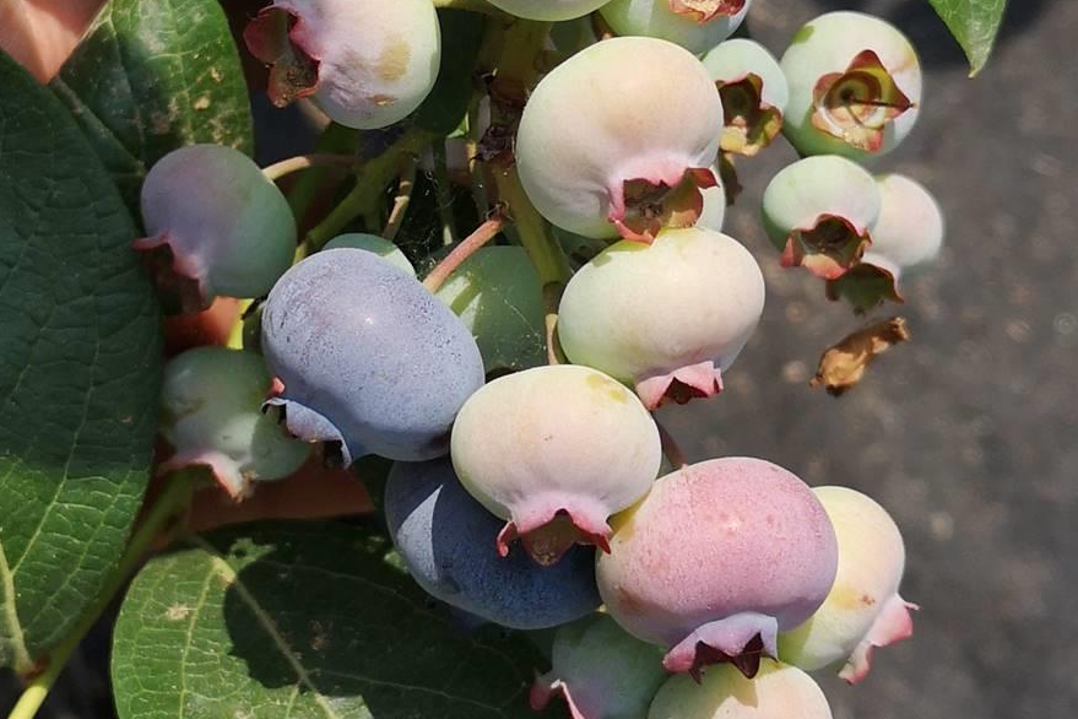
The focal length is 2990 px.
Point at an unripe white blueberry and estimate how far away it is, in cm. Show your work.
Location: (556, 455)
Edges: (449, 446), (656, 463)
Apparent span = sqrt((656 - 449)**2 + (463 - 446)**2) = 208 px
Actual span ~ 1.5 cm
Depth = focal length * actual span / apparent span = 2990 * 1.5 / 208 = 21.6 cm
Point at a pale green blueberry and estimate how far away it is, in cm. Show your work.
Location: (664, 314)
Edges: (562, 342), (763, 286)
Apparent span = sqrt((763 - 562)**2 + (342 - 286)**2) = 209 px
Actual span ~ 1.5 cm
Depth = focal length * actual span / apparent span = 2990 * 1.5 / 209 = 21.5 cm
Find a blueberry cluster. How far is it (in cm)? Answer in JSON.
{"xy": [556, 88], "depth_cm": 21.7}
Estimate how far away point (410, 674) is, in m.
0.245
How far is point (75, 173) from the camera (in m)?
0.244
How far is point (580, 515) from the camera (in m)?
0.215
